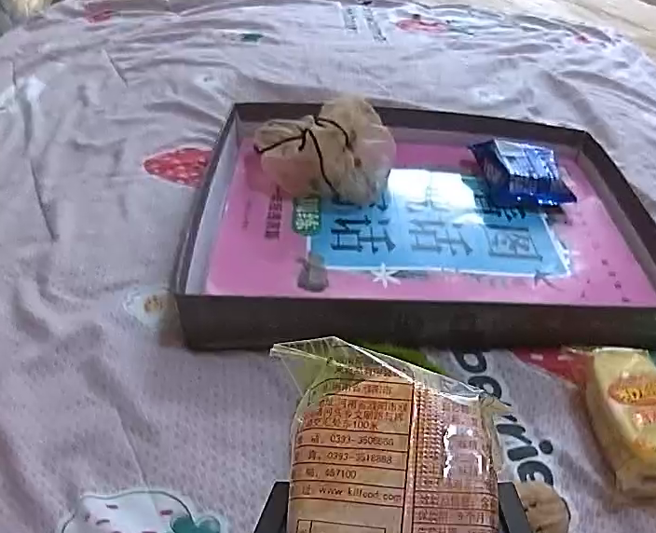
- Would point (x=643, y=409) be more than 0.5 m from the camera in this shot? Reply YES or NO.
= NO
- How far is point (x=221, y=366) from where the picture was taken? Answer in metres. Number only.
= 0.286
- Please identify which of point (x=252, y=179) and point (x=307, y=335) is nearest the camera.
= point (x=307, y=335)
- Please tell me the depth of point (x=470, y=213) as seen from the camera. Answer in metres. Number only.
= 0.394
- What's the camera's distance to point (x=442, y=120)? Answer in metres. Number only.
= 0.461
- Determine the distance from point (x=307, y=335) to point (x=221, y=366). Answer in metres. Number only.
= 0.047
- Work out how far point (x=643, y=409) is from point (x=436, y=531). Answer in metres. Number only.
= 0.190
